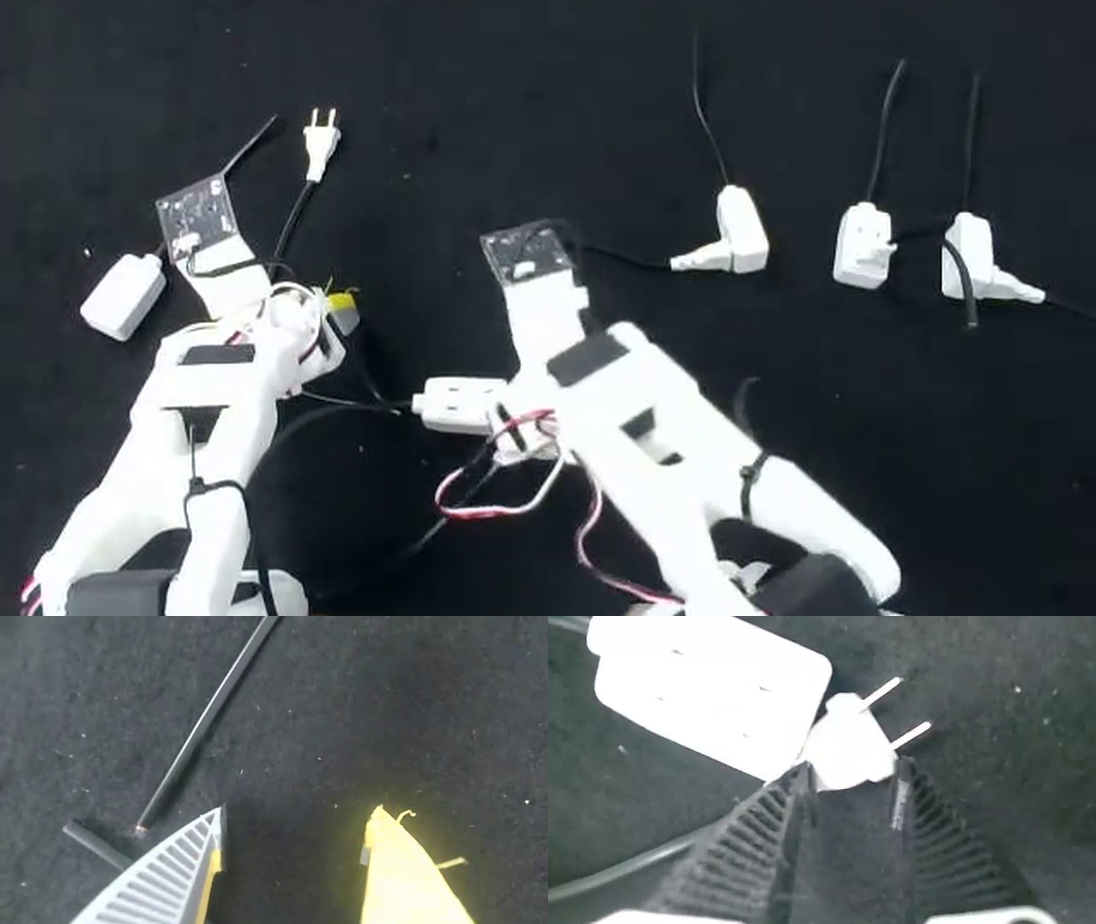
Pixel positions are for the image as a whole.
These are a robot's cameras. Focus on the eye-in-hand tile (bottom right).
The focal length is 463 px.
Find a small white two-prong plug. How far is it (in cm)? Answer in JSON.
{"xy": [850, 746], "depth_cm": 11.7}
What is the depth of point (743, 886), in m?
0.088
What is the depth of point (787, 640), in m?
0.116
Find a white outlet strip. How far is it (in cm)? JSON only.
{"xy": [711, 689], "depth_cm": 11.0}
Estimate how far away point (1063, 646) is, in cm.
11.1
